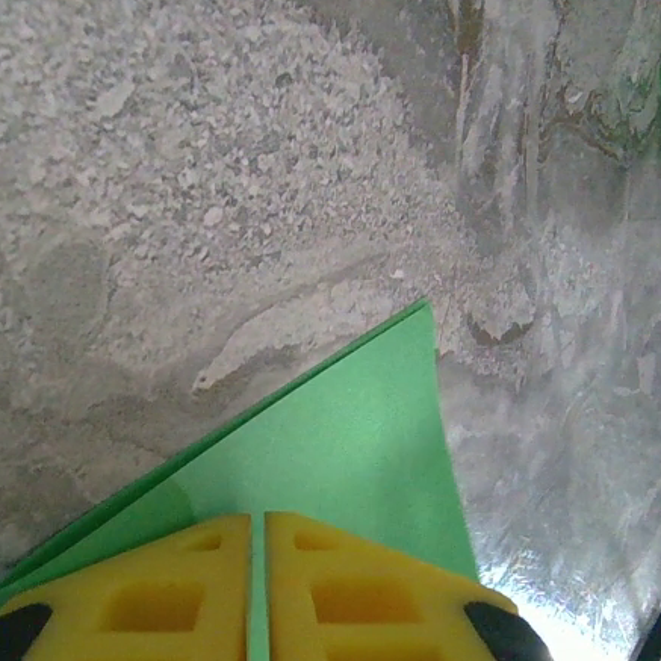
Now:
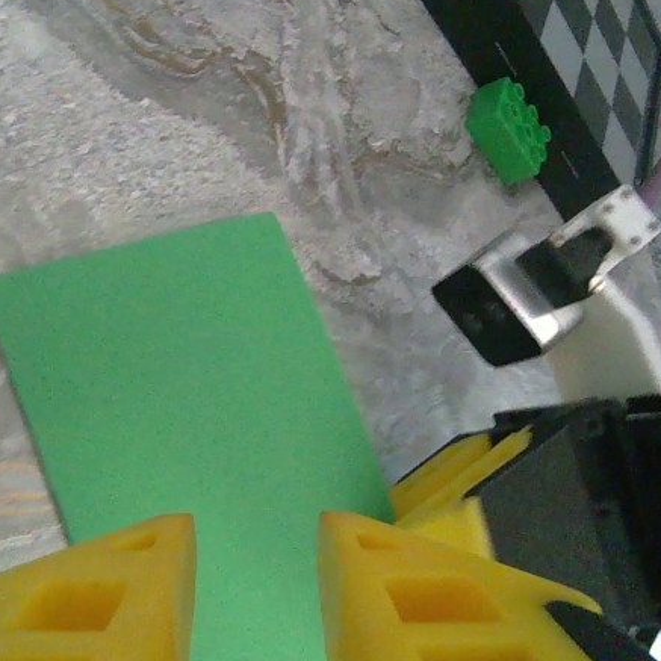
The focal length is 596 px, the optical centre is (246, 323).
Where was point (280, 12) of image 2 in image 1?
out of view
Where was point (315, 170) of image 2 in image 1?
[497, 148]
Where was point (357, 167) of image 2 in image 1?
[545, 141]
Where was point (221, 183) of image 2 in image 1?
[368, 180]
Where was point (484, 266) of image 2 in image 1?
moved
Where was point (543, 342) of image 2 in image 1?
moved
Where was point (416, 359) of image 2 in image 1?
[542, 437]
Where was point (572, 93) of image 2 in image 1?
out of view
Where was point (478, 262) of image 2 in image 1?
moved
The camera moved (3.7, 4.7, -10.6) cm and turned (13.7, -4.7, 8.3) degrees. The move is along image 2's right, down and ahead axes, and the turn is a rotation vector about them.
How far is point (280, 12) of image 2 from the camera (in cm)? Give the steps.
In image 1: out of view, so can't triangulate
Estimated depth: about 24.4 cm
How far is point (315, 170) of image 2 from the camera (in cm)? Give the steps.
In image 1: (497, 148)
Lens distortion: small
Corrected for the turn = (497, 148) rotated by (-13.7, 4.7, -8.3) degrees = (525, 254)
Disparity in x = 525 - 315 = 210 px
Pixels from centre = 525 - 246 = 279 px
Depth = (focal length * move right - pixels from centre * move ahead) / disparity = (596 * 3.7 - 279 * (-10.6)) / 210 = (2205.2 - (-2957.4)) / 210 = 5162.6 / 210 = 24.6 cm
